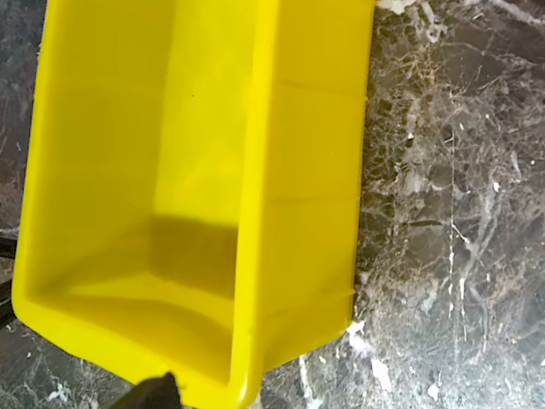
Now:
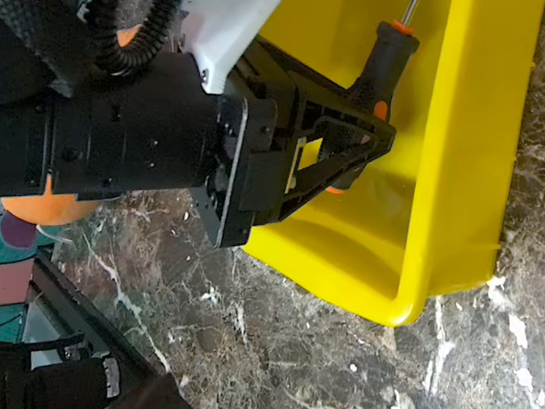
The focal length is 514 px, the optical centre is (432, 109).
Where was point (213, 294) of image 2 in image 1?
[61, 392]
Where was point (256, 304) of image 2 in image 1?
[111, 394]
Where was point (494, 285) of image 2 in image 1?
[354, 331]
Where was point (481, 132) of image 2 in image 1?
[309, 183]
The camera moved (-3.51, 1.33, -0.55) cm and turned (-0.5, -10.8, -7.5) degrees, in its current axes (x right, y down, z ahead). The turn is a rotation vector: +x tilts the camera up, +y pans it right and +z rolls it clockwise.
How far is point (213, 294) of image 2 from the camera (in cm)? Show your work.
Same point in image 1: (61, 392)
Lens distortion: small, but non-square pixels can throw off triangulation
Depth by eye ≈ 42.3 cm
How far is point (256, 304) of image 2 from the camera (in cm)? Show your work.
Same point in image 1: (111, 394)
Lens distortion: small, but non-square pixels can throw off triangulation
Depth by eye ≈ 38.4 cm
